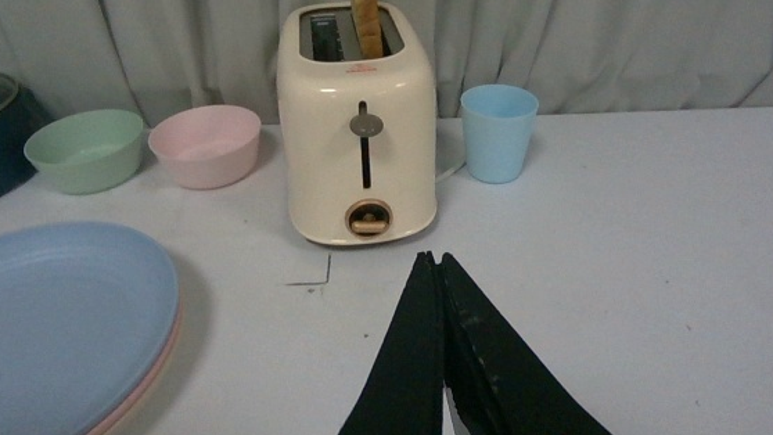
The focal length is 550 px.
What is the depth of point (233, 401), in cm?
35.3
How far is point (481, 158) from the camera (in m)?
0.55
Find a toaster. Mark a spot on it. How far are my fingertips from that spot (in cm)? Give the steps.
Where the fingertips would meet: pixel (410, 263), depth ≈ 10.0 cm
Toaster: pixel (356, 112), depth ≈ 41.3 cm
Forward = object depth − fingertip depth = 41.3 − 10.0 = 31.3 cm
Right of the fingertips ≈ -1.6 cm
Down from the fingertips ≈ -4.3 cm
Straight-line distance = √(forward² + right² + down²) = √(31.3² + (-1.6)² + (-4.3)²) = 31.6 cm
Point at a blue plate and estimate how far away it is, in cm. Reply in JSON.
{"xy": [49, 320], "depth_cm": 41.2}
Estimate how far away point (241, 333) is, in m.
0.40
